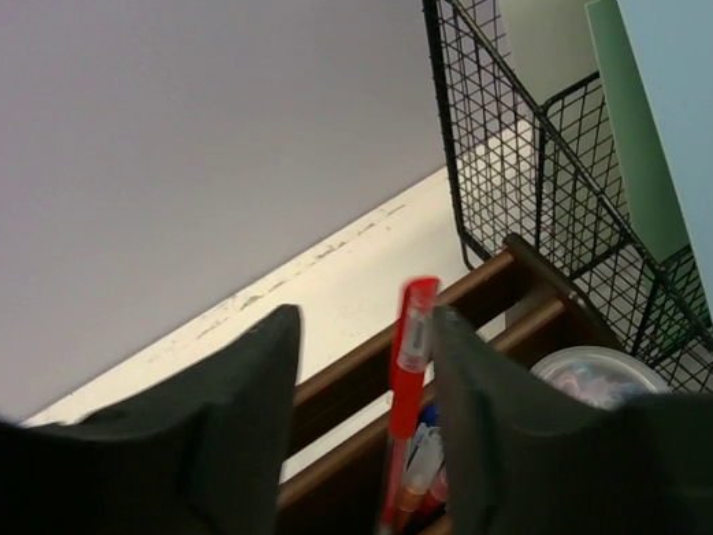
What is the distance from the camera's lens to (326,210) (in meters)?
0.448

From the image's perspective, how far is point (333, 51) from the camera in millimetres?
367

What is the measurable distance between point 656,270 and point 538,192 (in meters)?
0.068

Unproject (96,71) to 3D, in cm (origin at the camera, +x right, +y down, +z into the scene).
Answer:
(-14.6, -11.0, 30.4)

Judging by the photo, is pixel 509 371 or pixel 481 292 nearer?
pixel 509 371

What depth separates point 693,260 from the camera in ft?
0.701

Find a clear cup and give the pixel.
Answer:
[597,370]

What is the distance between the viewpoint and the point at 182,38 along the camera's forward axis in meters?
0.315

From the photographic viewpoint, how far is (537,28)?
9.97 inches

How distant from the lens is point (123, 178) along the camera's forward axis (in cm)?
35.0

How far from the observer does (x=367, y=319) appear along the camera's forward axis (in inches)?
15.84

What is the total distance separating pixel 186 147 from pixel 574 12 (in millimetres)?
246

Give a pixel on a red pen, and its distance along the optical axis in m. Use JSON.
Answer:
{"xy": [405, 390], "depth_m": 0.179}

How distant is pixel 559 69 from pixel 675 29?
0.079 meters

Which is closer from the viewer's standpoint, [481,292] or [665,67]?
[665,67]

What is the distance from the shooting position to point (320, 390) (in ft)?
0.769

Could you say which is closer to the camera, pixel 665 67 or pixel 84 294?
pixel 665 67

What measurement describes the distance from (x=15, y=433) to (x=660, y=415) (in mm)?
48

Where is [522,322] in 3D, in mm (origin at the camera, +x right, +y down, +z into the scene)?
(73, 24, 231)
